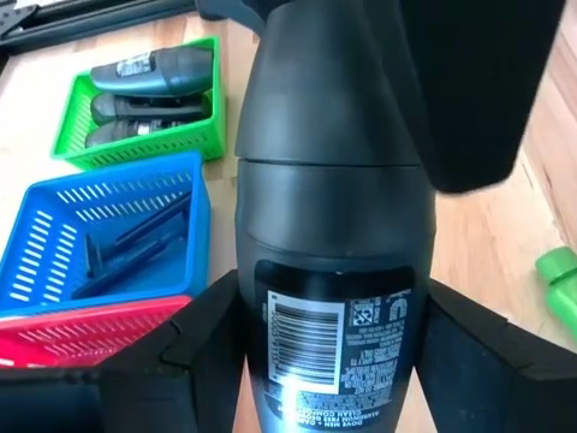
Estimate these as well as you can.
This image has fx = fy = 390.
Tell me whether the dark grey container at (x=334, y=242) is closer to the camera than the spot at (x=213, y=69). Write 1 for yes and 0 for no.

1

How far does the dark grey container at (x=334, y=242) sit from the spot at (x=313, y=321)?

17 mm

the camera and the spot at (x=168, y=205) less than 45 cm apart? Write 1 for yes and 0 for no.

1

